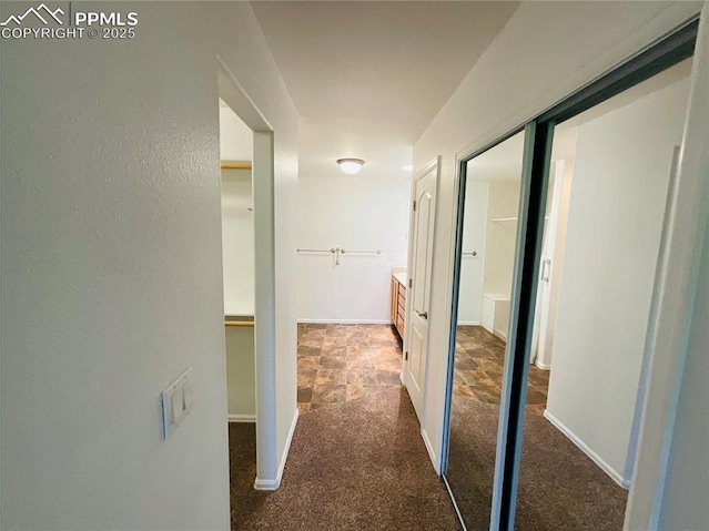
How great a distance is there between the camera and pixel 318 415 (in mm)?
2636

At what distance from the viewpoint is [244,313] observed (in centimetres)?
231

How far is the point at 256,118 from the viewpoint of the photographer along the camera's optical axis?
1402 mm

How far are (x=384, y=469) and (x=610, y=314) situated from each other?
1.68 m

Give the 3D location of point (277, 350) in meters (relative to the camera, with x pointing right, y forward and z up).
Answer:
(-0.46, 1.89, -0.51)

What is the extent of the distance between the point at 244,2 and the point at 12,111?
3.40 ft

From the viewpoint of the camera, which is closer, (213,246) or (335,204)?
(213,246)

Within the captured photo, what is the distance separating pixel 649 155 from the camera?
88 centimetres

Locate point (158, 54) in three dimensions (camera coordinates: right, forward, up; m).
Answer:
(-0.41, 0.66, 0.44)

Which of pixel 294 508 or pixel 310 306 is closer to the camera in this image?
pixel 294 508

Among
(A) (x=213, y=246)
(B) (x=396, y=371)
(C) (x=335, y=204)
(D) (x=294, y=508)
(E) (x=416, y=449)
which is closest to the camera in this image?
(A) (x=213, y=246)

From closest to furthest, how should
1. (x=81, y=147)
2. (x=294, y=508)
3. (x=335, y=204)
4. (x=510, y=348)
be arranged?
(x=81, y=147), (x=510, y=348), (x=294, y=508), (x=335, y=204)

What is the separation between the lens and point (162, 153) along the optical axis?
690mm

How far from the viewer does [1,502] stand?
1.29 feet

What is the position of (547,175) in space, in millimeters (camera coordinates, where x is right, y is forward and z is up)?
(706, 1162, 329)

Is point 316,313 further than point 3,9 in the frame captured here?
Yes

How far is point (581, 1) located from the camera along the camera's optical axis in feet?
2.77

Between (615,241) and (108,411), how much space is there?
1385 mm

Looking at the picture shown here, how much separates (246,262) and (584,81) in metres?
2.29

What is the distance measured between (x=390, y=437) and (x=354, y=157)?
9.17 feet

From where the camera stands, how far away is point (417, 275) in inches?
109

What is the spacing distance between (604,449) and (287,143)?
6.87ft

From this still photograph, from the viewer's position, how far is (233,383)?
97.1 inches
